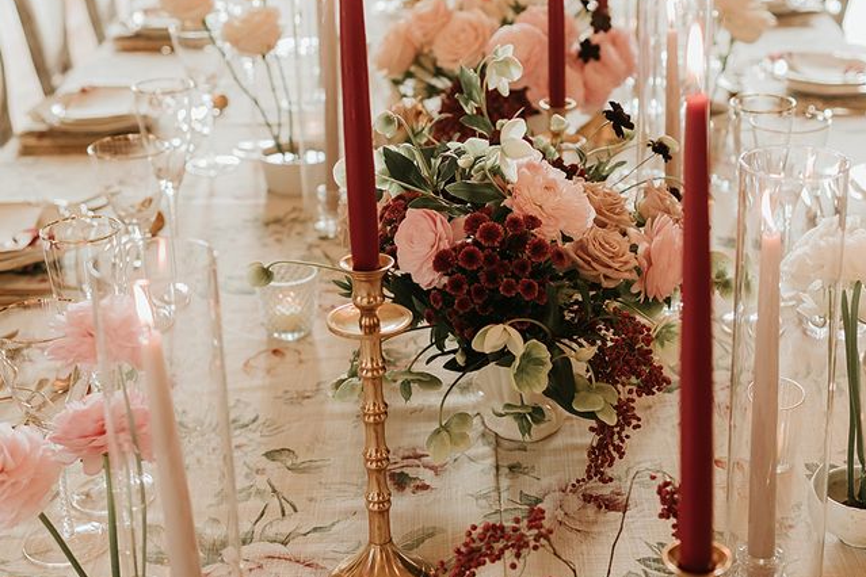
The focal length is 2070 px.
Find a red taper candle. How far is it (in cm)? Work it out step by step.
Pixel: (695, 348)
Edge pixels: (695, 572), (699, 92)
Size in pixels = sqrt((699 - 695)**2 + (572 - 92)**2) = 480 px
Physical size ~ 21.8 cm
Depth = focal length * physical size / size in pixels = 2070 * 21.8 / 480 = 94.0 cm
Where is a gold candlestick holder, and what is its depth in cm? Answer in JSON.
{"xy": [380, 558], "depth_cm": 122.6}
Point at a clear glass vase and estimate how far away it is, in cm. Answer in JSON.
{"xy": [784, 378], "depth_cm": 119.9}
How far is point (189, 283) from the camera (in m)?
1.026
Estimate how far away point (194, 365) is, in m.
1.035
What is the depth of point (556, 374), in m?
1.297
